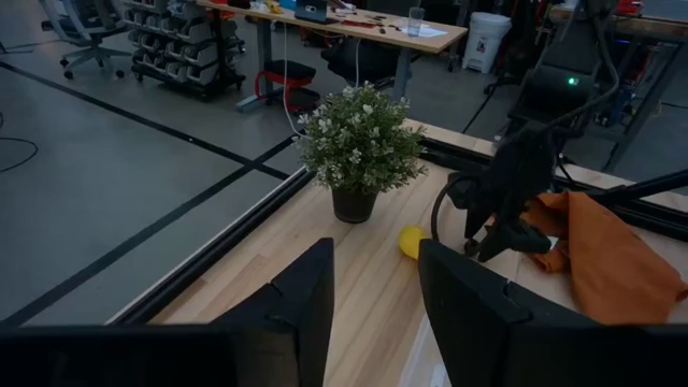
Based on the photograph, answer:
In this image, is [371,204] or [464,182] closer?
[464,182]

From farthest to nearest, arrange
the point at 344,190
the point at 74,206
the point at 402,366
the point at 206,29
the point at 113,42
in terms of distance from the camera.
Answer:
the point at 113,42
the point at 206,29
the point at 74,206
the point at 344,190
the point at 402,366

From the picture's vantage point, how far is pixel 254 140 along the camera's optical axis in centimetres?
260.6

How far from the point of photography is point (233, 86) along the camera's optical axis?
342.7 cm

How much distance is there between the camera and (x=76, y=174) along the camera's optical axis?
210.7cm

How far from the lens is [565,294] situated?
0.502 m

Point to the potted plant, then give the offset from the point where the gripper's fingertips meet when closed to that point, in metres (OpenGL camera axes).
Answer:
(360, 140), offset (0.009, 0.095, -0.359)

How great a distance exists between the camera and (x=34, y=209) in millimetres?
1848

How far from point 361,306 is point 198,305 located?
0.692ft

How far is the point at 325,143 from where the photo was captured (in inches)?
19.10

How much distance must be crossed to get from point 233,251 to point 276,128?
2371 mm

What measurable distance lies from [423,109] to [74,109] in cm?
301.0

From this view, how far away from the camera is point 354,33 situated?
7.173ft

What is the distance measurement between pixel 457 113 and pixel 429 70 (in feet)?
4.356

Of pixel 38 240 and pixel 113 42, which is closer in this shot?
pixel 38 240

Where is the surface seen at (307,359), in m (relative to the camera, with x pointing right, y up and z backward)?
(-0.007, -0.031, -0.067)

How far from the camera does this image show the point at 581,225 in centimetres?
54.6

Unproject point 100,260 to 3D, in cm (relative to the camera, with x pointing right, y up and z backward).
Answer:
(-114.3, -29.7, -160.0)
